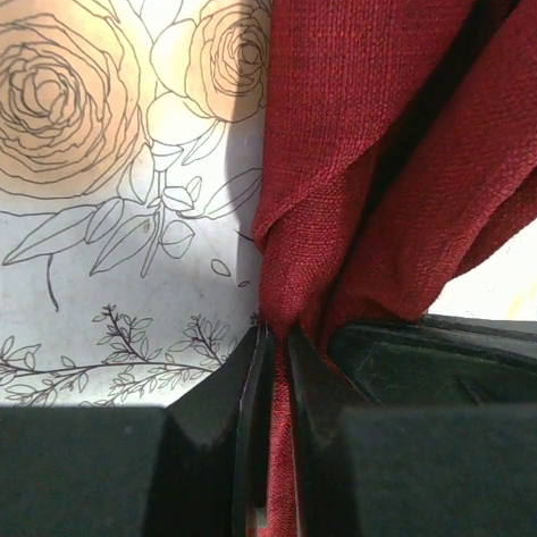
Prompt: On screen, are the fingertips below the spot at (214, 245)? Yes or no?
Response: Yes.

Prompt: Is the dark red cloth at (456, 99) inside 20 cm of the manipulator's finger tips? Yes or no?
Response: Yes.

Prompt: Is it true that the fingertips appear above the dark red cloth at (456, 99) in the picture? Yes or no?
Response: No.

